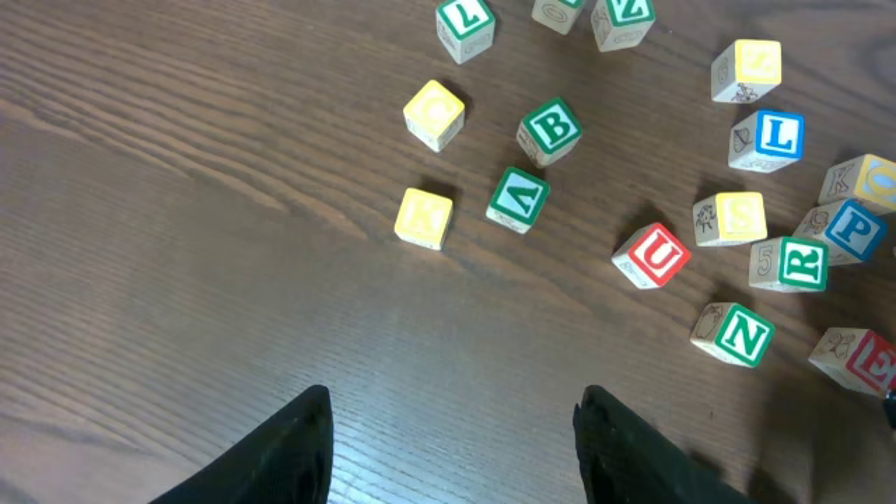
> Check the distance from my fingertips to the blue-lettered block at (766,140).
About 29.9 centimetres.
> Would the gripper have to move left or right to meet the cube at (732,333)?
It's right for the cube at (732,333).
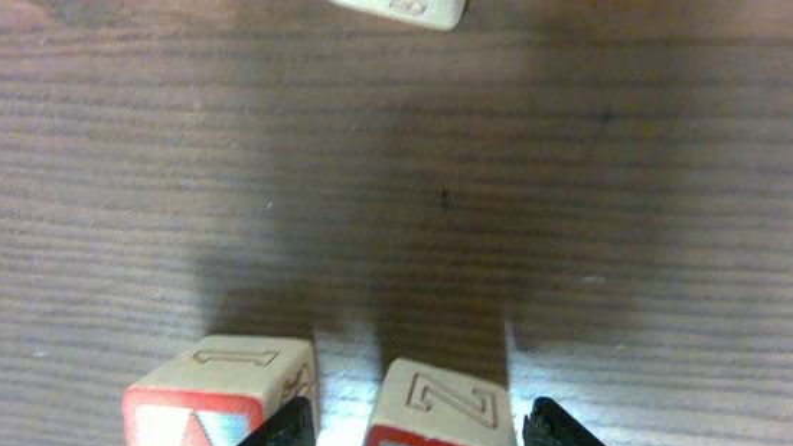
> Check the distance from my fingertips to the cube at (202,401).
About 4.1 centimetres.
